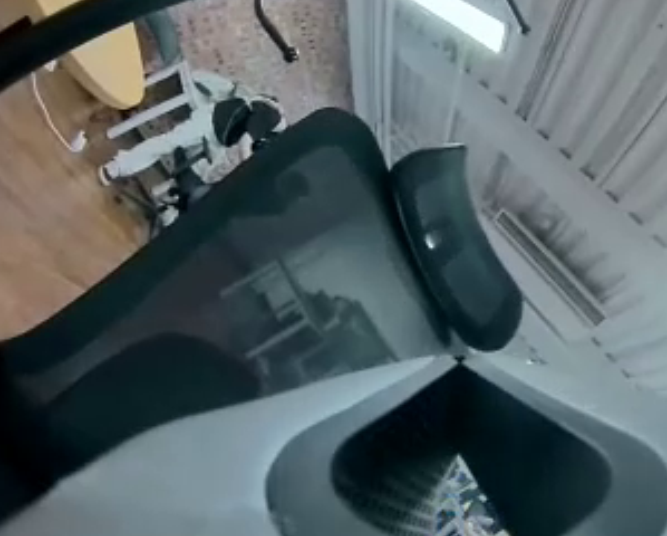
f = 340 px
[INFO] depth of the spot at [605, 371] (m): 2.67
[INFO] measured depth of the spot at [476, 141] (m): 2.63
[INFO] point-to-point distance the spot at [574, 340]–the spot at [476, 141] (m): 2.03
